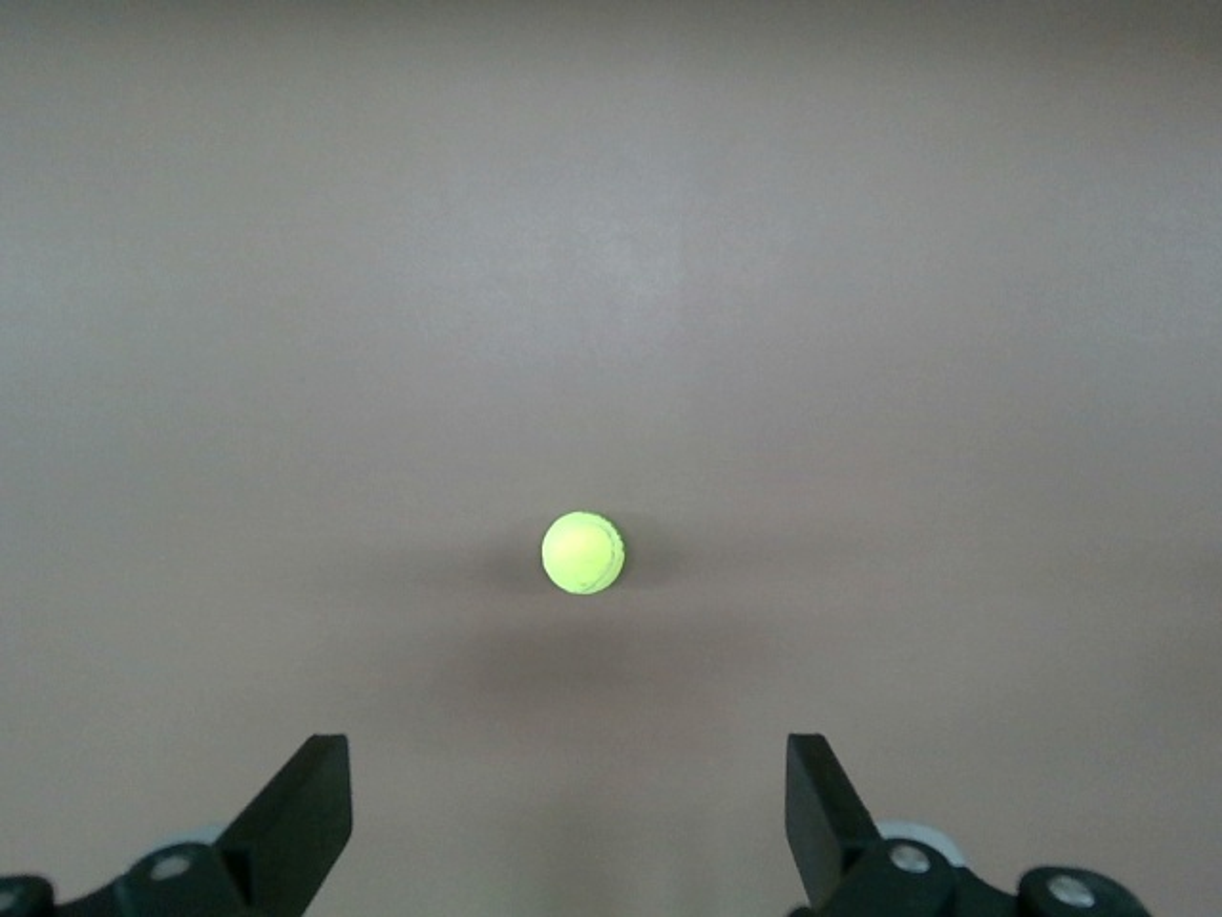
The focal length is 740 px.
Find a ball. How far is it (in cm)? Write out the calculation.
Position in the image: (583, 554)
Edge pixels: (541, 553), (625, 553)
Span in the image = 625 - 541 = 84 px
Physical span ~ 6.7 cm
Depth = focal length * physical span / span in the image = 740 * 6.7 / 84 = 59.0 cm
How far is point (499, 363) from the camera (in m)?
0.612
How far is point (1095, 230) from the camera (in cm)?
60.4
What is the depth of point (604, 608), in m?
0.637
